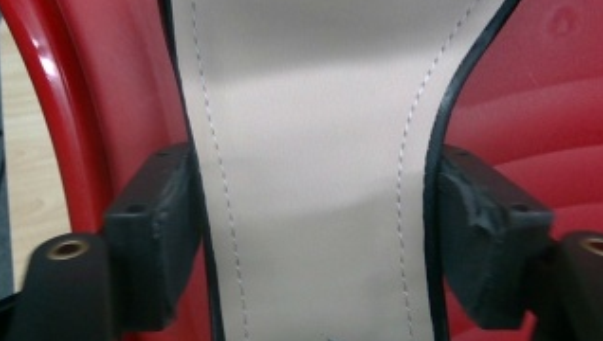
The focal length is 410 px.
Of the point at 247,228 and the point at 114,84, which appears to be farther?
the point at 114,84

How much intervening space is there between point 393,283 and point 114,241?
2.19 inches

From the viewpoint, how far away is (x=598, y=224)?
0.129 metres

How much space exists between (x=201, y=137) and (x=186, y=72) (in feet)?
0.043

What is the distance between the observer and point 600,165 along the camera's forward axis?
12.3 cm

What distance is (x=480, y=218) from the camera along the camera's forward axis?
0.078 metres

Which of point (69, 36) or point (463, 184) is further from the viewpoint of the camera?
point (69, 36)

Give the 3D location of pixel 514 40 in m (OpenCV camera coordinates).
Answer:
(0.054, -0.033, 0.107)

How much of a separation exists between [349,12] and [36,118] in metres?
0.513

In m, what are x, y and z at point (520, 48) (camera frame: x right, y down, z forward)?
(0.055, -0.031, 0.108)

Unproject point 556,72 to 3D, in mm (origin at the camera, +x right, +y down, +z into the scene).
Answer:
(67, -26, 112)

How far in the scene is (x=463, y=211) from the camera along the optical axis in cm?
8.2

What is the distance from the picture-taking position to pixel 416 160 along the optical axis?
84mm

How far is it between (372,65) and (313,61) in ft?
0.038

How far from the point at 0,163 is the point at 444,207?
52.67 inches

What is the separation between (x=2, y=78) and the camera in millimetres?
481

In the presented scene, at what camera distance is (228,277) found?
0.084m

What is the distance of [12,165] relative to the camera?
463 millimetres

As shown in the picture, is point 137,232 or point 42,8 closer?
point 137,232

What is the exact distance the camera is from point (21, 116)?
473mm
